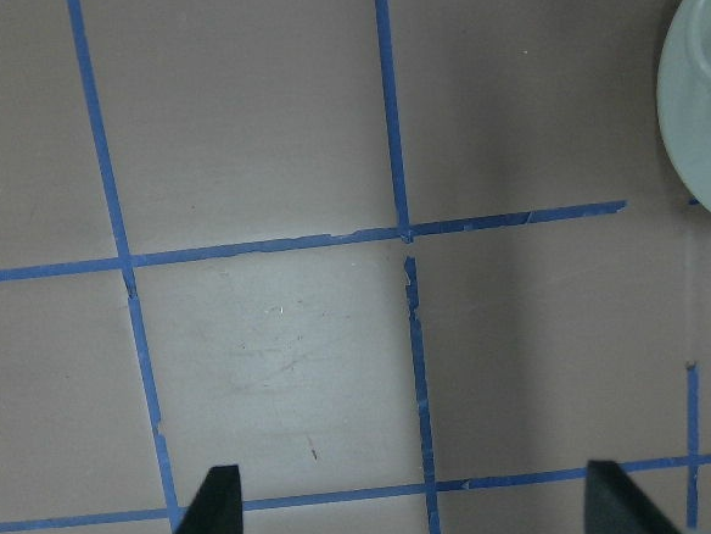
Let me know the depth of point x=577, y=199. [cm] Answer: 46 cm.
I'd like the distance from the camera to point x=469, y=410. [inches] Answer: 20 in.
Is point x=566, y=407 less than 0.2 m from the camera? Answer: No.
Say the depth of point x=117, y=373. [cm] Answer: 50 cm.
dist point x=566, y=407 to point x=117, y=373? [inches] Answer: 16 in.
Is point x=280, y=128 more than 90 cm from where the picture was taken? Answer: No.
